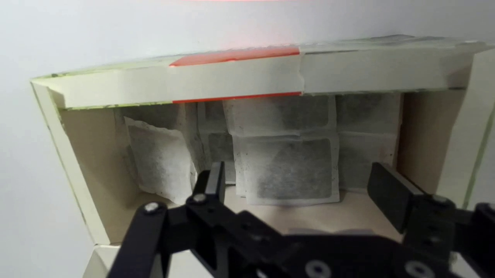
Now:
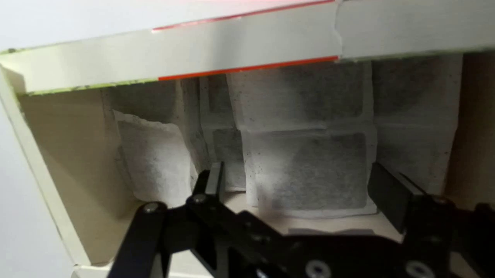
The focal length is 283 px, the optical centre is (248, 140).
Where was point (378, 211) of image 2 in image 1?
[342, 201]
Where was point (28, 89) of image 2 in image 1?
[66, 105]
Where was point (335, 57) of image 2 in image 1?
[299, 92]
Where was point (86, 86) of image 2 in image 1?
[116, 105]
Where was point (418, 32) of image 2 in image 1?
[354, 78]
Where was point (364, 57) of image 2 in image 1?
[320, 92]
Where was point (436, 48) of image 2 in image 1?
[367, 89]
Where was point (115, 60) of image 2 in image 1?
[138, 87]
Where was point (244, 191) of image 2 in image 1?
[234, 184]
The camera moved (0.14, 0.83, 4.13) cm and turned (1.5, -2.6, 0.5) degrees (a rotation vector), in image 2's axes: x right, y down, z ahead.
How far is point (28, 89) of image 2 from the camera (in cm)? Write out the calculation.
Match in image 1: (66, 105)
Lens distortion: small
Corrected for the turn = (66, 105) rotated by (-1.5, 2.6, -0.5) degrees = (84, 115)
Shift in x = 84 - 28 = 56 px
Pixels from centre = 84 - 248 = -164 px
Depth = (focal length * move right - pixels from centre * move ahead) / shift = (283 * 0.14 - (-164) * 4.13) / 56 = (39.62 - (-677.32)) / 56 = 716.94 / 56 = 12.8 cm
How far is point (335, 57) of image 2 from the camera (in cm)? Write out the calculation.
Match in image 1: (299, 92)
Lens distortion: small
Corrected for the turn = (299, 92) rotated by (-1.5, 2.6, -0.5) degrees = (312, 99)
Shift in y = 99 - 57 = 42 px
Pixels from centre = 99 - 140 = -41 px
Depth = (focal length * move down - pixels from centre * move ahead) / shift = (283 * 0.83 - (-41) * 4.13) / 42 = (234.89 - (-169.33)) / 42 = 404.22 / 42 = 9.6 cm
